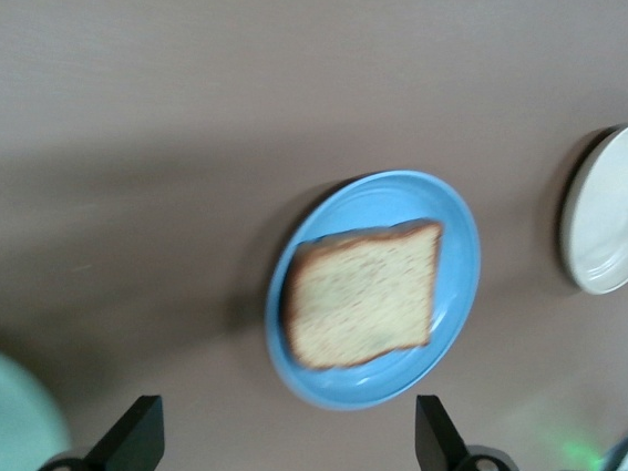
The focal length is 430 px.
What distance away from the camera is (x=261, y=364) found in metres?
0.330

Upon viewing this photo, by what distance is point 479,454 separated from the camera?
0.358 ft

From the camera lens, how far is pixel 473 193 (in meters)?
0.390

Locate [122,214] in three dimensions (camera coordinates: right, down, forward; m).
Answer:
(-0.114, -0.012, 0.256)

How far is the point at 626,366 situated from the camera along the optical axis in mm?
643

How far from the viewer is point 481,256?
16.46 inches

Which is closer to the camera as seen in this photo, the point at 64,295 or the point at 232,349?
the point at 64,295

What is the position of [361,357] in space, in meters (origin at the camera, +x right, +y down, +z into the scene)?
(0.039, 0.100, 0.350)

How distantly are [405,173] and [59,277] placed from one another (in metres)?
0.243

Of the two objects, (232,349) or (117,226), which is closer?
(117,226)

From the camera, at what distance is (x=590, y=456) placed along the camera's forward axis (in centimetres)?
67.0

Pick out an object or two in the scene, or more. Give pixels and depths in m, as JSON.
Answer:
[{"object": "bread slice", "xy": [366, 295], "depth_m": 0.332}]

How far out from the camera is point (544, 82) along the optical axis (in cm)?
39.5

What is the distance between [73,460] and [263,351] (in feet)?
0.731

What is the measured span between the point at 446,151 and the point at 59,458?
0.335 meters

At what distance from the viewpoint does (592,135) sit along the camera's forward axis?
1.475ft

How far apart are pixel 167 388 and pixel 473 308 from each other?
0.981ft

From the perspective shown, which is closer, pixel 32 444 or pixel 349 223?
pixel 32 444
